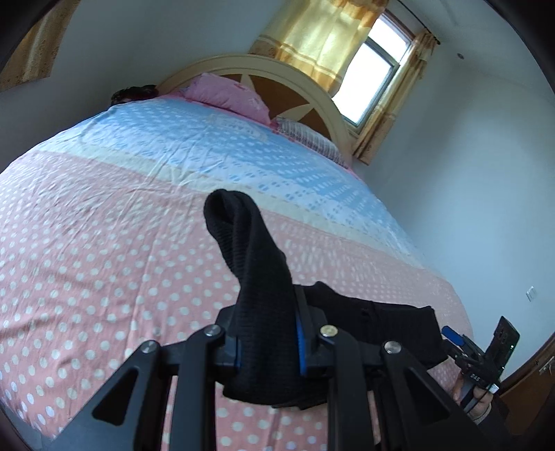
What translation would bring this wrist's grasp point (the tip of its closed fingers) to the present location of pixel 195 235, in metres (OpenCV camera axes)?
(-0.106, -0.038, 0.156)

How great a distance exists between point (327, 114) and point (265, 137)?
3.287 feet

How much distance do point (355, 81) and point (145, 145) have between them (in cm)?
202.3

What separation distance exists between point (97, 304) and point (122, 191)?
19.6cm

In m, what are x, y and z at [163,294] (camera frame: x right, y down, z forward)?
(-0.114, 0.060, 0.197)

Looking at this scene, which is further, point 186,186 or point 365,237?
point 365,237

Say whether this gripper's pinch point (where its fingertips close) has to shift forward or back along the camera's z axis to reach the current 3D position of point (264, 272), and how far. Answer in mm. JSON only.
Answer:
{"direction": "back", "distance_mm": 29}

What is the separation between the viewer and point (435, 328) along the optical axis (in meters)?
0.324

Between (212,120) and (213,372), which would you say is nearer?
(213,372)

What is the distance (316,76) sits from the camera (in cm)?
143.6

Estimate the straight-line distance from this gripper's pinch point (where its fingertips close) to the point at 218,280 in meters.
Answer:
0.135

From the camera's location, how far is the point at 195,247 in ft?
0.886

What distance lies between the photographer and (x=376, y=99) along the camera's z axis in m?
1.585

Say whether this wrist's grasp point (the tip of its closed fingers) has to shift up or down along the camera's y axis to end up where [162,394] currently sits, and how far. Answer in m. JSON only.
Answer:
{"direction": "down", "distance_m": 0.020}

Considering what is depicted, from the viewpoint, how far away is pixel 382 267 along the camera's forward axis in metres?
0.492

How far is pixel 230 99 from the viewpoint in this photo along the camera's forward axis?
110.1 cm

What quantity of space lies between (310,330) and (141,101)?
1.170m

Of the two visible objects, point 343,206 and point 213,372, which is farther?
point 343,206

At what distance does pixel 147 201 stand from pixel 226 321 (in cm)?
27.4

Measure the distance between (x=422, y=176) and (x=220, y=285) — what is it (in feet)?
7.517

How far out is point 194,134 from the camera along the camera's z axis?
594 millimetres

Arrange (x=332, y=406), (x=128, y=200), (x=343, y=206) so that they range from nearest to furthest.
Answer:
(x=332, y=406) → (x=128, y=200) → (x=343, y=206)

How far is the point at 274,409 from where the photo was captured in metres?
0.153

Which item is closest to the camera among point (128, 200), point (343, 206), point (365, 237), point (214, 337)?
point (214, 337)

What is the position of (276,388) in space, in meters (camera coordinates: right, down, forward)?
(0.002, 0.057, 0.065)

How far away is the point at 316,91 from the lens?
1459 millimetres

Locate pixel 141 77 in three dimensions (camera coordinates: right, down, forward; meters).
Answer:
(-1.094, -1.348, 1.144)
